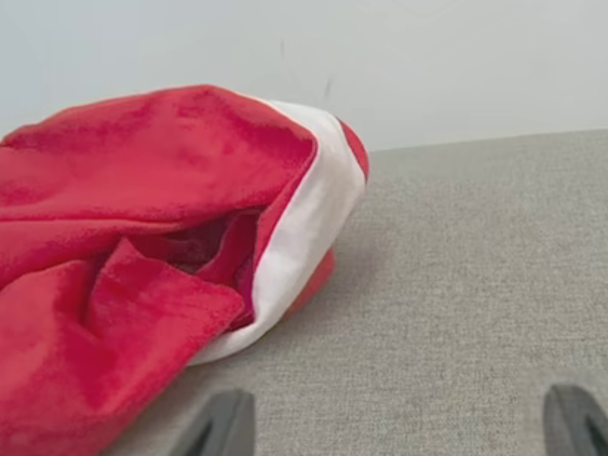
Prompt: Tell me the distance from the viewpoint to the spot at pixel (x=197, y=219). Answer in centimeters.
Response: Approximately 27.4 cm

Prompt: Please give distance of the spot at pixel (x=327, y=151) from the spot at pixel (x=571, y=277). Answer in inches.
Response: Approximately 4.2 in

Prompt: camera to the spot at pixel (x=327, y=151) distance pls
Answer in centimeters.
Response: Approximately 26.1 cm

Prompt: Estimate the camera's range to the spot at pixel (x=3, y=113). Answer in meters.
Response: Approximately 0.737 m

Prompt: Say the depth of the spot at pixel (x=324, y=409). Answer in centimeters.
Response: Approximately 23.6 cm

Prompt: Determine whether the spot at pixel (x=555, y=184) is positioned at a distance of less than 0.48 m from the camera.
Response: Yes

